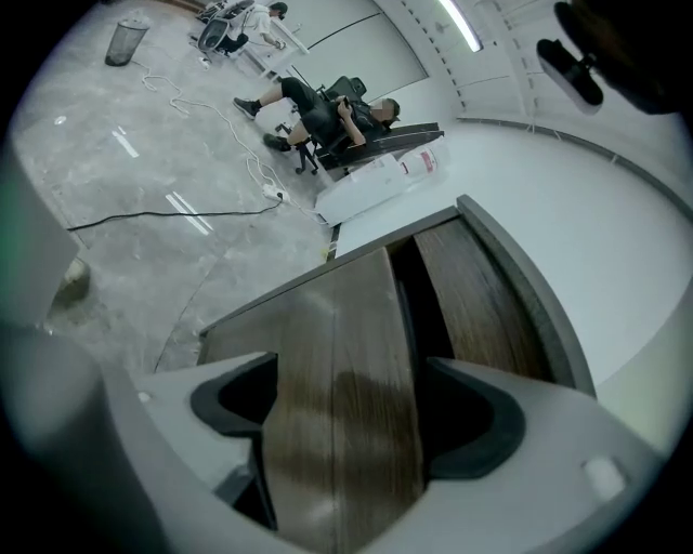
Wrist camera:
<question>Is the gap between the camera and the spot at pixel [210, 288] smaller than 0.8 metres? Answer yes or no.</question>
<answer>Yes.</answer>
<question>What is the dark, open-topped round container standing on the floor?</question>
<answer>A trash bin</answer>
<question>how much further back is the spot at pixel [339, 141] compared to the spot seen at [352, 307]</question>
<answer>1.058 metres.</answer>
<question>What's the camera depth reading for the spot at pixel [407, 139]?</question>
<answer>1.718 metres.</answer>
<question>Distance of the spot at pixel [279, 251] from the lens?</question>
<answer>0.947 metres.</answer>
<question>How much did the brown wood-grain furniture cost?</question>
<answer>Can't tell from the photo</answer>
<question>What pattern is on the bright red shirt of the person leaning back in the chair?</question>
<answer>The shirt isn't red; it's black</answer>
